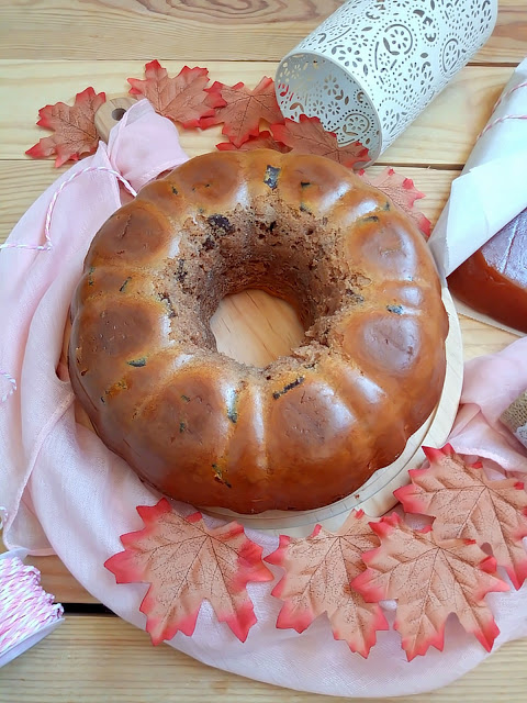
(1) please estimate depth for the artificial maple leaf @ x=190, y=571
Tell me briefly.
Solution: Around 588mm.
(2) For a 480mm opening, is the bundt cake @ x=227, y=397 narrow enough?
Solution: Yes.
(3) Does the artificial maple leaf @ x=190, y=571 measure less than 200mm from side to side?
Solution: Yes.
